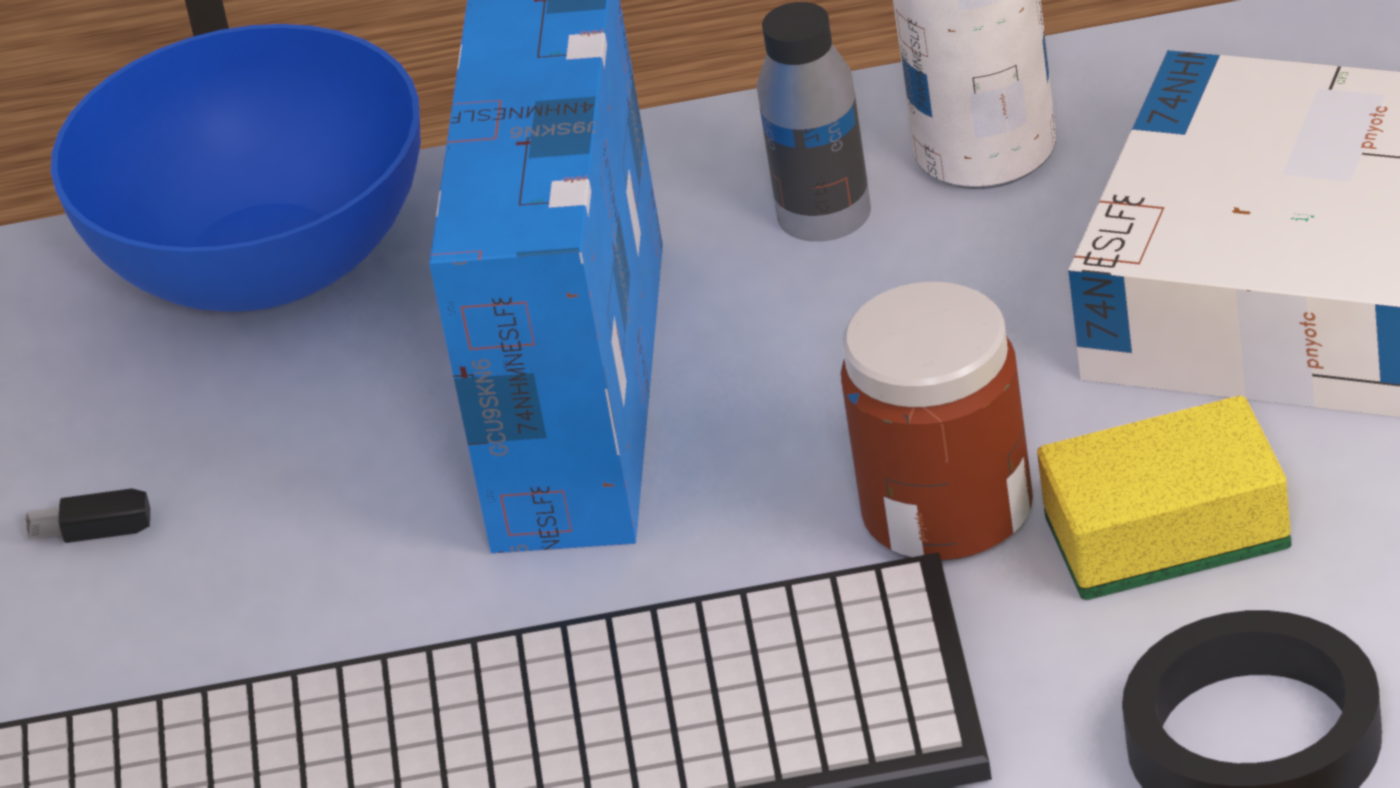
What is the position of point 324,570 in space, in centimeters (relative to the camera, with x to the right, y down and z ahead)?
(-16.2, 7.6, 227.1)

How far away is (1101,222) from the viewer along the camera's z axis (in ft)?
7.489

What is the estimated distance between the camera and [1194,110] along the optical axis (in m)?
2.335

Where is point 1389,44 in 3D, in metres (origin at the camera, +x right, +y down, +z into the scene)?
(0.321, -0.163, 2.459)

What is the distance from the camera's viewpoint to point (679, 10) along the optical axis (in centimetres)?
413.2

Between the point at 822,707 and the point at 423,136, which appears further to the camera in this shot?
the point at 423,136

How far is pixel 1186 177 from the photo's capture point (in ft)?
7.542

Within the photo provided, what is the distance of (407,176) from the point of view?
7.827ft

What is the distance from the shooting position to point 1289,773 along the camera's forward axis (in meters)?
2.063

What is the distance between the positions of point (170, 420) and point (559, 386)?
0.242 meters

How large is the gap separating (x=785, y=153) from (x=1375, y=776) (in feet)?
1.471

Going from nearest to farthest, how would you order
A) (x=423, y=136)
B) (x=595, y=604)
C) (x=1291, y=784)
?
(x=1291, y=784) → (x=595, y=604) → (x=423, y=136)

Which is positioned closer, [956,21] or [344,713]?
[344,713]

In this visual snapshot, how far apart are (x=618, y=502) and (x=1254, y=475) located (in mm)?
271

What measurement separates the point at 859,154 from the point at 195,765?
1.455ft

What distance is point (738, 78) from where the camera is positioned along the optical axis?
4.052m

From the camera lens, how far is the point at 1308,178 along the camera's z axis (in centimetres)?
228.7

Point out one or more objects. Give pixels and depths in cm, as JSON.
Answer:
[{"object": "jar", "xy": [935, 421], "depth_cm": 216.7}, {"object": "plug", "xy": [92, 516], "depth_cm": 229.9}]
